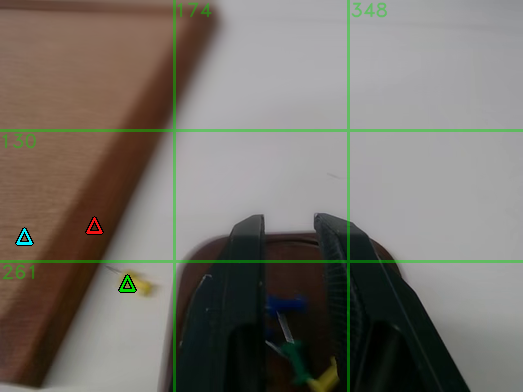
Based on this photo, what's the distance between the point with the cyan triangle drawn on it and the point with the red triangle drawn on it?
approx 3.2 centimetres
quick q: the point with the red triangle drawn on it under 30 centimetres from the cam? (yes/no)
yes
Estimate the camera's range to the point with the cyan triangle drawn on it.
I'd say 14.0 centimetres.
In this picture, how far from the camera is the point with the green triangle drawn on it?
That's 13.5 centimetres.
